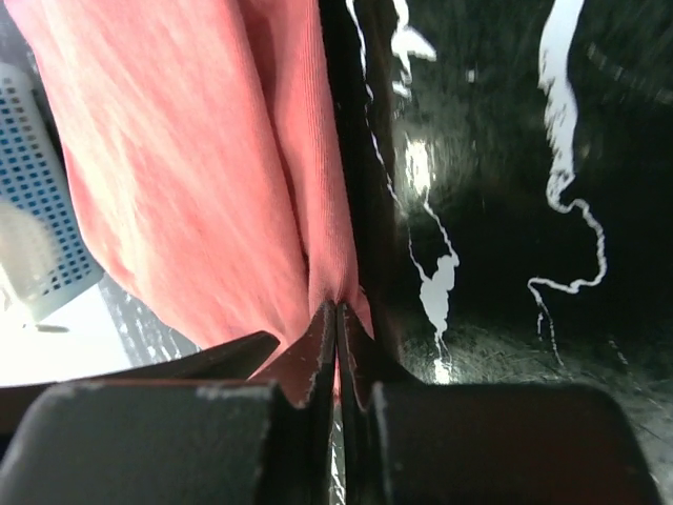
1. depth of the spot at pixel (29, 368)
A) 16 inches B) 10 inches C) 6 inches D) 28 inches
D
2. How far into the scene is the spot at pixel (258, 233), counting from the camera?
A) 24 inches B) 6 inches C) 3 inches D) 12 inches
B
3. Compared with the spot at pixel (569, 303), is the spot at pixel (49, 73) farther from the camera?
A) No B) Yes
B
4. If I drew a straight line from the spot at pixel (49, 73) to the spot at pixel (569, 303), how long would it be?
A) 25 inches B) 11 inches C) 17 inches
B
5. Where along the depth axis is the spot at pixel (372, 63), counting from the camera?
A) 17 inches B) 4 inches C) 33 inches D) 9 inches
B
